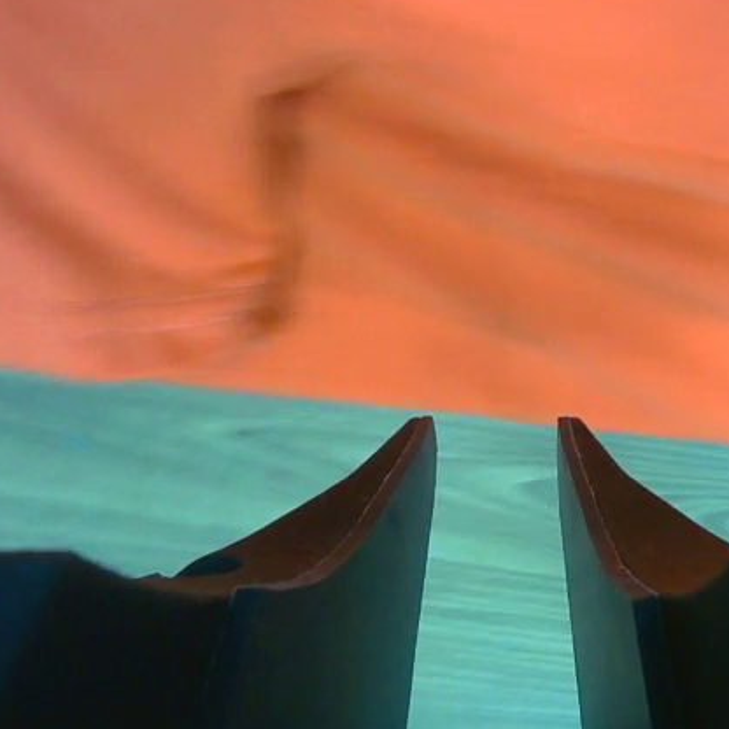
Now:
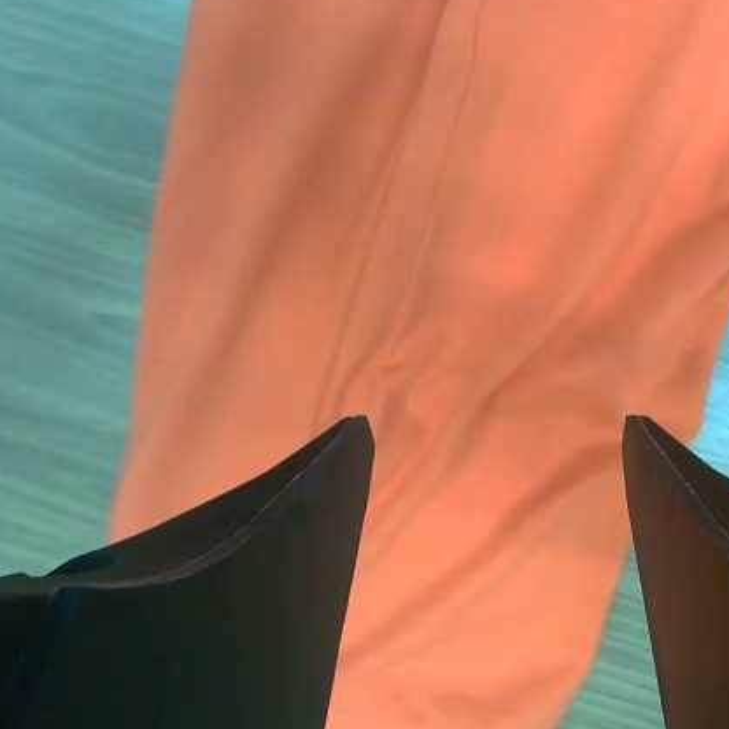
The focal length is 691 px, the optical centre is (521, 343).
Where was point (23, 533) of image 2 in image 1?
out of view
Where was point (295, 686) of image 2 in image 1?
on the gripper
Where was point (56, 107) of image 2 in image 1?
out of view
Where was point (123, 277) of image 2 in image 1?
out of view
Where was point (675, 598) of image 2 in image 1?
on the gripper
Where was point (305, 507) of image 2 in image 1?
on the gripper
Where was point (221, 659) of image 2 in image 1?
on the gripper
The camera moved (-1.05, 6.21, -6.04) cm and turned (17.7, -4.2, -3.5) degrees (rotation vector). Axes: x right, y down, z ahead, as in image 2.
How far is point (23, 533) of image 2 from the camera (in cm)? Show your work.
Match in image 1: out of view, so can't triangulate
Estimated depth ≈ 27.6 cm
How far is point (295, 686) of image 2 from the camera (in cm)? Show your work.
Match in image 1: it moves with the camera, so can't triangulate
Estimated depth ≈ 10.1 cm
